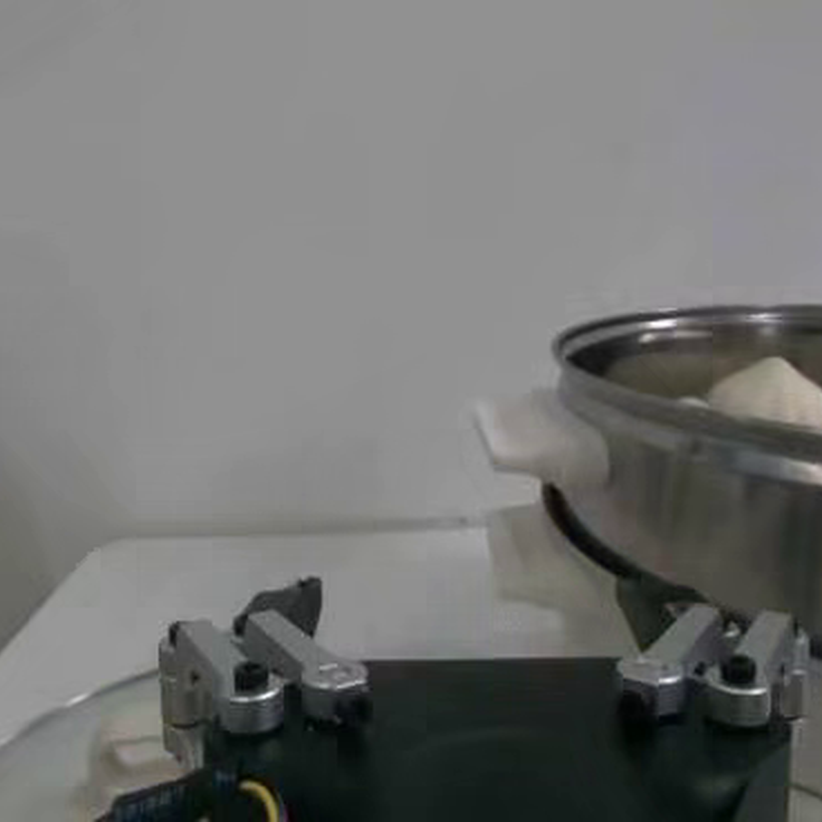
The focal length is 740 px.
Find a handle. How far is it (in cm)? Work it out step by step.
Position in the image: (543, 443)
Edges: (488, 455), (598, 431)
Size in the image = √((598 − 488)² + (455 − 431)²) = 113 px
True size ≈ 4.3 cm
Distance from the camera = focal length × true size / size in the image = 740 × 4.3 / 113 = 28.2 cm
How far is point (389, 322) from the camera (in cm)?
62.6
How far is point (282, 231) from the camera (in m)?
0.60
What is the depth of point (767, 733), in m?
0.15
